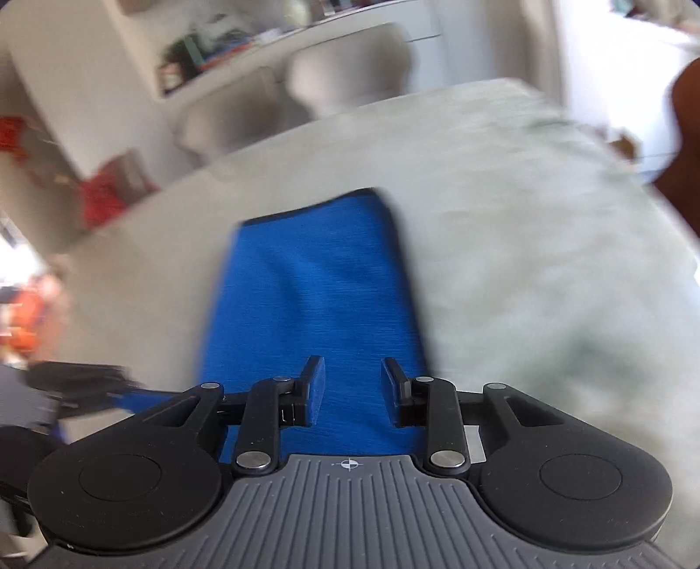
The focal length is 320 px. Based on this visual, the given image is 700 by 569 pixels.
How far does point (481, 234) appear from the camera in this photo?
0.868ft

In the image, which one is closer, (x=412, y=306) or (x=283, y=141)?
(x=412, y=306)

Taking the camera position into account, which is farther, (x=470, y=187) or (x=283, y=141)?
(x=283, y=141)

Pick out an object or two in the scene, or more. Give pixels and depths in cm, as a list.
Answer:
- white shelf [335,25]: 97.4 cm
- towel [315,285]: 27.6 cm
- table [525,272]: 22.5 cm

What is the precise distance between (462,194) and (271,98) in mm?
984

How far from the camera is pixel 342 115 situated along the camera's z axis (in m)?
0.580

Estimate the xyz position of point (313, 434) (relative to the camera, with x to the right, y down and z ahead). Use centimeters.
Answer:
(-2.3, 9.4, 19.1)

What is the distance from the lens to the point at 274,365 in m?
0.235

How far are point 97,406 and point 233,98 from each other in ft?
3.930

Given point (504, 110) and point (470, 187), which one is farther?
point (504, 110)

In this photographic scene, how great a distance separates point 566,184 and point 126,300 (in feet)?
1.965

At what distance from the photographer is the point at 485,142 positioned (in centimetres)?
36.0

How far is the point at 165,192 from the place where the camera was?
0.694 metres

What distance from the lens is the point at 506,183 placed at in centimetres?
29.7

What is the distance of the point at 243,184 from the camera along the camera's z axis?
51.6cm

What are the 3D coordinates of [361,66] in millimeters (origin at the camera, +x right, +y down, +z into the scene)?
(42, -764, 961)

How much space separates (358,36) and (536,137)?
3.009 ft

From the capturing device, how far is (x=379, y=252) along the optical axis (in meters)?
0.277
